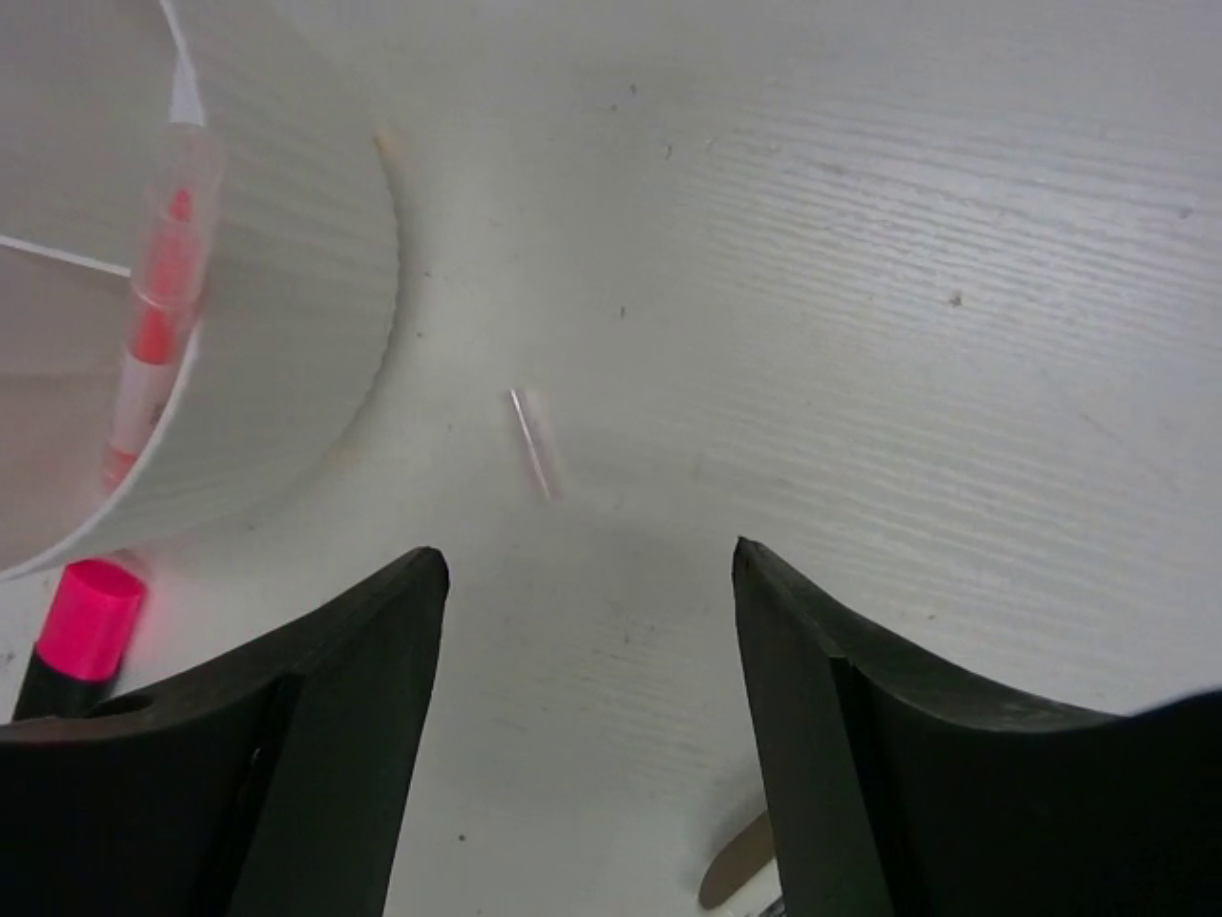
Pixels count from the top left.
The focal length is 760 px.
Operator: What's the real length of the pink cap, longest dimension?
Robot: around 3.7 cm
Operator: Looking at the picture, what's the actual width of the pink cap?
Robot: around 2.4 cm
